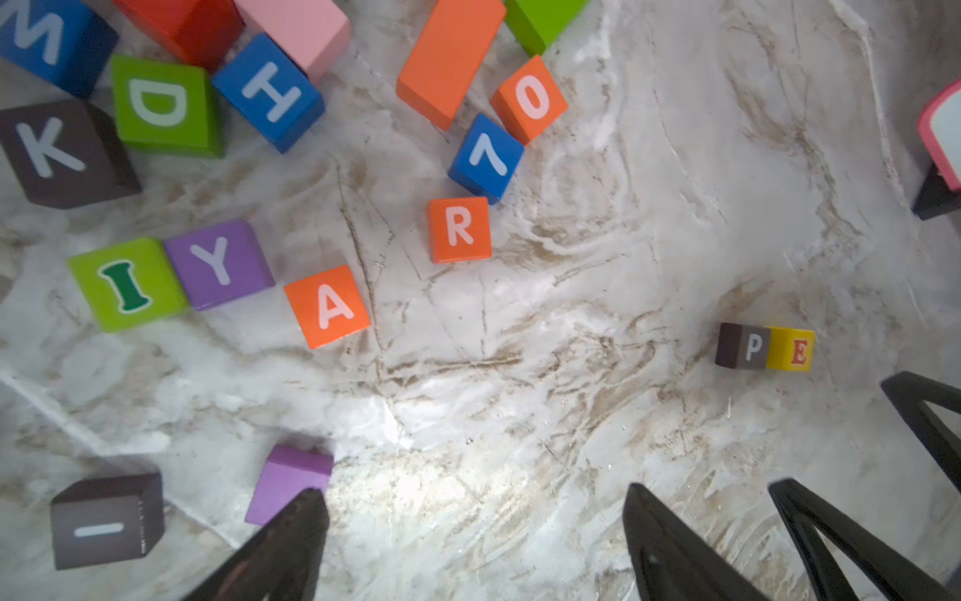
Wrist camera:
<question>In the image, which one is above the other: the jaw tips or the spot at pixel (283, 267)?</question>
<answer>The spot at pixel (283, 267)</answer>
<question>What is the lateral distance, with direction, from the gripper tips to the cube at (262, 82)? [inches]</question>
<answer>Left by 3.4 in</answer>
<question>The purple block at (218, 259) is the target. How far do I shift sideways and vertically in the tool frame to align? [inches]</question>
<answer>Left by 4.2 in and up by 1.7 in</answer>
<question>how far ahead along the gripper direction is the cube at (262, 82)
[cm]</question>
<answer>~10.0 cm</answer>
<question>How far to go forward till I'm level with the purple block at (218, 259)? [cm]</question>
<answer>~7.2 cm</answer>
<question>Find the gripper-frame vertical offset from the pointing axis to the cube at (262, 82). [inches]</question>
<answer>Up by 4.1 in</answer>
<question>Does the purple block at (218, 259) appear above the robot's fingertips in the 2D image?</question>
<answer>Yes</answer>
